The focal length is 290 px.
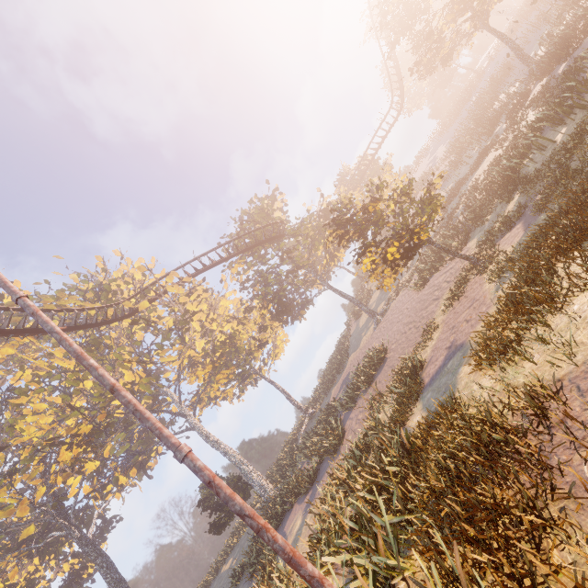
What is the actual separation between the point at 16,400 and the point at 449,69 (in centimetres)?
7531

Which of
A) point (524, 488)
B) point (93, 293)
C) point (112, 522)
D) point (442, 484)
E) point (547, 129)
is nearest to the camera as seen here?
point (524, 488)

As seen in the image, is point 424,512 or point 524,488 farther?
point 424,512

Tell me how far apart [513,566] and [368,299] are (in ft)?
128

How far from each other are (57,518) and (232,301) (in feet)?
85.0

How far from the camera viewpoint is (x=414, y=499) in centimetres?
615

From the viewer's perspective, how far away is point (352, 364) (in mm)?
31203

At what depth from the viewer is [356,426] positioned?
56.4 ft

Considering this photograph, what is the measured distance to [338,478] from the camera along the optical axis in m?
12.2

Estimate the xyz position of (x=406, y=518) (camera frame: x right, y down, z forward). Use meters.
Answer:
(2.22, 4.42, 5.79)

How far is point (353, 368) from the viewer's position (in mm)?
29391

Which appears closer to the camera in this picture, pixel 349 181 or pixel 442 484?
pixel 442 484

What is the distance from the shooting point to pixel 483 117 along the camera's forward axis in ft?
106

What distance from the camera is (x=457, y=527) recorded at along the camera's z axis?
4.62 m

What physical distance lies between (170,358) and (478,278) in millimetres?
26936

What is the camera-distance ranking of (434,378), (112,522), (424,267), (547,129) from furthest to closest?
(112,522) > (424,267) > (547,129) > (434,378)

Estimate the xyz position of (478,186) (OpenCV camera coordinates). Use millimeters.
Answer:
(13618, -7913, 21734)

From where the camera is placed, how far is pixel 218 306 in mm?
39375

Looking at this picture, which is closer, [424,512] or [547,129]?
[424,512]

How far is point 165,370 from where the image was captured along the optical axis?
30.2 meters

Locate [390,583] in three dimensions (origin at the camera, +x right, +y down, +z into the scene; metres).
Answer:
(1.70, 5.12, 5.19)

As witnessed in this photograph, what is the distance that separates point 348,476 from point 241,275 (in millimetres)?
26733

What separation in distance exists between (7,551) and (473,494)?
143ft
